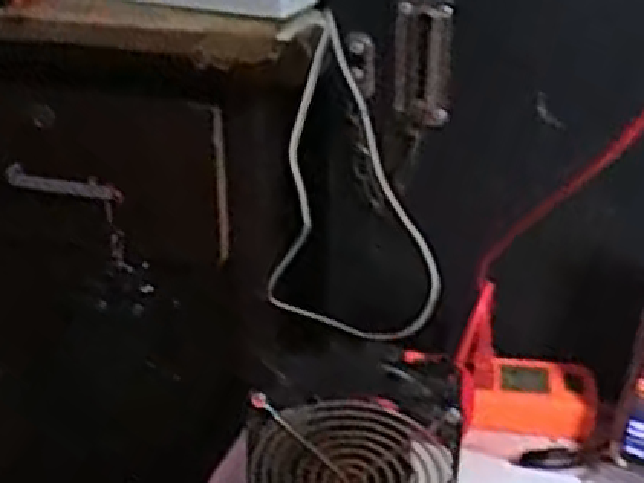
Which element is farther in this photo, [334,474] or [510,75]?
[510,75]

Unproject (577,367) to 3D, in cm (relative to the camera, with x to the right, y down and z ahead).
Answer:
(18.4, 9.1, 73.9)

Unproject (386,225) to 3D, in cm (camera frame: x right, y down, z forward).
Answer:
(4.7, -1.2, 74.7)

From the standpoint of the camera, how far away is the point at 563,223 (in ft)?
2.320

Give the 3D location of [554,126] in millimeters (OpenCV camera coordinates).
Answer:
(155, -77, 687)

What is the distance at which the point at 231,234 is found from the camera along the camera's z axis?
30.68 inches

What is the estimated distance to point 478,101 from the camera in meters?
0.682

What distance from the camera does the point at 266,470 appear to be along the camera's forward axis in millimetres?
575

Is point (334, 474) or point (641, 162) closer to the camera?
point (334, 474)

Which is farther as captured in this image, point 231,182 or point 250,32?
point 231,182

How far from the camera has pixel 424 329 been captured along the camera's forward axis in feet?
2.369

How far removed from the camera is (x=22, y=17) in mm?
707

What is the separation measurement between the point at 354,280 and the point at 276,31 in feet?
0.690

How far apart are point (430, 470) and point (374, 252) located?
222mm

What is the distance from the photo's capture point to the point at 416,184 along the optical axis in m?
0.705

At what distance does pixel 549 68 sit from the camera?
2.213ft

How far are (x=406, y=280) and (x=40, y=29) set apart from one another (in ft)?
1.032

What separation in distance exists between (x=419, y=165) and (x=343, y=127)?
0.063 metres

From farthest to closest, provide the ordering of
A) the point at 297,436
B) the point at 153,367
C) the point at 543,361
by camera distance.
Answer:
the point at 153,367 → the point at 543,361 → the point at 297,436

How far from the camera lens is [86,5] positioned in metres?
0.701

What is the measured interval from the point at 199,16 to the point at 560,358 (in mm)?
357

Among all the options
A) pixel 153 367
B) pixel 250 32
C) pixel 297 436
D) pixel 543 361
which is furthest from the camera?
pixel 153 367

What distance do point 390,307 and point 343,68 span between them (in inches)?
7.52
